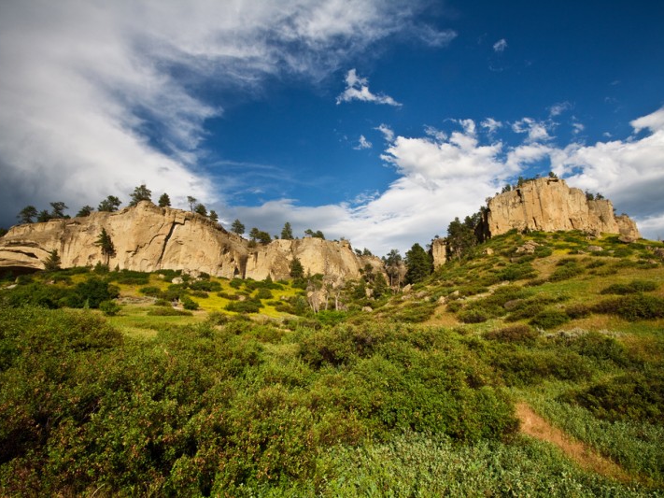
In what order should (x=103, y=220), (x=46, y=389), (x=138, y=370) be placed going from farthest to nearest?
(x=103, y=220)
(x=138, y=370)
(x=46, y=389)

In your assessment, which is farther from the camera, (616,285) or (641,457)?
(616,285)

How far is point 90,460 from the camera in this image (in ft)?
16.7

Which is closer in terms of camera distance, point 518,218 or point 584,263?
point 584,263

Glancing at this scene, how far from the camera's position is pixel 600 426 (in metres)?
8.25

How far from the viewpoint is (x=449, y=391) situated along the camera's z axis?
29.0ft

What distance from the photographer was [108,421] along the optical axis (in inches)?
219

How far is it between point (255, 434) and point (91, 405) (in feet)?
12.4

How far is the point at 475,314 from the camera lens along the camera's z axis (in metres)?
27.6

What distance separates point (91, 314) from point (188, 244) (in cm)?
6389

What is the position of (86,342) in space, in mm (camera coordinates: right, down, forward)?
(-9422, 3619, 11700)

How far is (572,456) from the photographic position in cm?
699

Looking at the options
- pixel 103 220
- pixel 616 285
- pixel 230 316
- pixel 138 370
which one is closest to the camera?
pixel 138 370

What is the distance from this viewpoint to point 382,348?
40.8 ft

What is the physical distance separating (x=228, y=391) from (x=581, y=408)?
11155mm

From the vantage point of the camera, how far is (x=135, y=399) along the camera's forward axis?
20.2 ft

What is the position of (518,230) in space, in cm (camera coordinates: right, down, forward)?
(4799, -465, 7283)

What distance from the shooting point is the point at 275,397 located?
7.63 m

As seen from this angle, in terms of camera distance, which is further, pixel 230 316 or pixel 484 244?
pixel 484 244

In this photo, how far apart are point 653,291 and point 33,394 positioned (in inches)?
1350

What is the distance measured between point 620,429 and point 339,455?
8.09m

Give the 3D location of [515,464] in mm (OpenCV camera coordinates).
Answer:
(4032, 4725, 6204)

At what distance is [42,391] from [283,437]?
16.2ft
